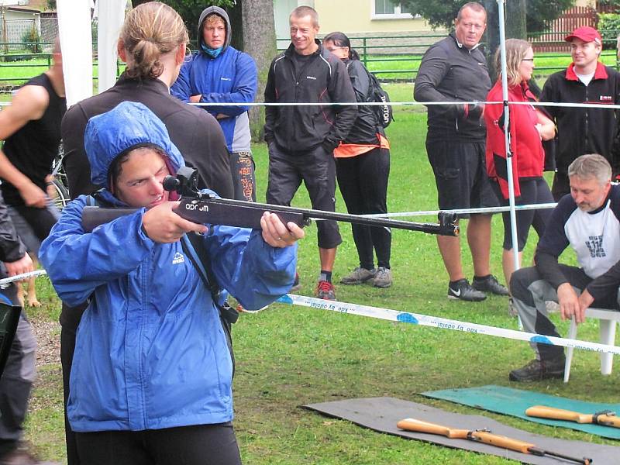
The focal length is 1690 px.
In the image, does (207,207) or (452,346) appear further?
(452,346)

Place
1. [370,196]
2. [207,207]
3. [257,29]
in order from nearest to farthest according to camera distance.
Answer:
[207,207] < [370,196] < [257,29]

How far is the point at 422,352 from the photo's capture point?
11386 millimetres

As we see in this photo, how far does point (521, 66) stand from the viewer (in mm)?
11651

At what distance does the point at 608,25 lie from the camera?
16830 mm

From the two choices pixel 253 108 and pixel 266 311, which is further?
pixel 253 108

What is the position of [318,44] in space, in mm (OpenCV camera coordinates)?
(66, -1518, 13676)

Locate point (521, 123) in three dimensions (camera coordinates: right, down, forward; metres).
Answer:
(1.49, -0.77, 11.93)

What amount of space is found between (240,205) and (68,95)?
13.5 ft

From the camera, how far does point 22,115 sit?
28.6 ft

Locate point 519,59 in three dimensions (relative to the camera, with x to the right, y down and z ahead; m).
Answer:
(1.43, -1.19, 11.59)

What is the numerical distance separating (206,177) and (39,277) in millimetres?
10012

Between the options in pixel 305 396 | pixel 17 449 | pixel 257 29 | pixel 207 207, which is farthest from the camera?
pixel 257 29

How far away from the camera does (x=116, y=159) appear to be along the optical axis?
4.74 m

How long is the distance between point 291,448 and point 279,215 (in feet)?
13.9

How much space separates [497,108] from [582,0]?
2676 mm

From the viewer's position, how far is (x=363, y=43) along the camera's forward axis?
15.2 m

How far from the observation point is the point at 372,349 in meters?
11.5

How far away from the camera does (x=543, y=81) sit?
1260 centimetres

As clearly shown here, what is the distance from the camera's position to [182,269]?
4782mm

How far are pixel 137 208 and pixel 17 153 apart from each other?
4.44 meters

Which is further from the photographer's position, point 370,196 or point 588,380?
point 370,196

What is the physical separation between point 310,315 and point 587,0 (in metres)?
3.83
